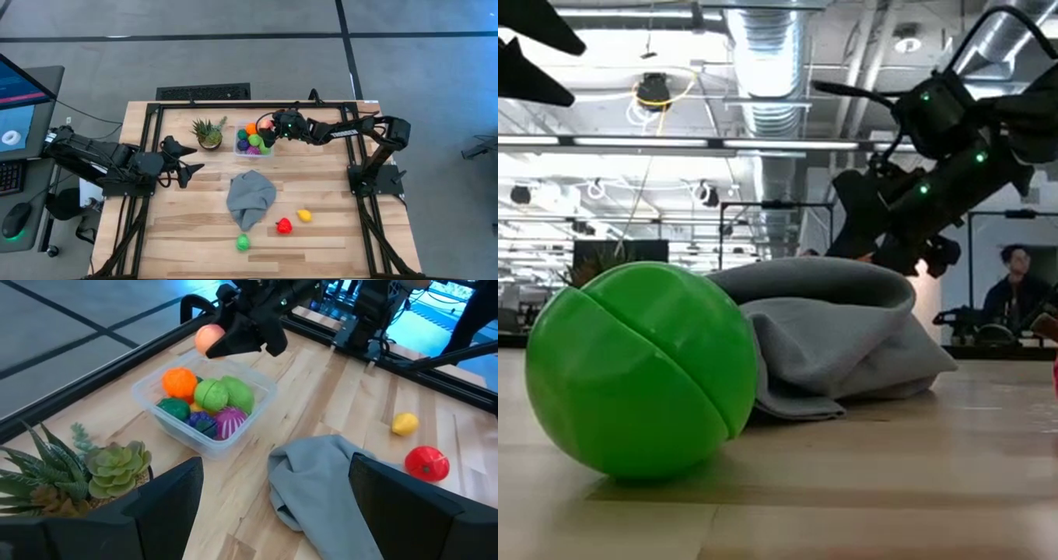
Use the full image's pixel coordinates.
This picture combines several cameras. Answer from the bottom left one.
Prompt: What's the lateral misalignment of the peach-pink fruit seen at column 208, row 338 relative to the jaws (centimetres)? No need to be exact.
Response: 7cm left.

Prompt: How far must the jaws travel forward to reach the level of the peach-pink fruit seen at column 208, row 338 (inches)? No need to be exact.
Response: Approx. 11in.

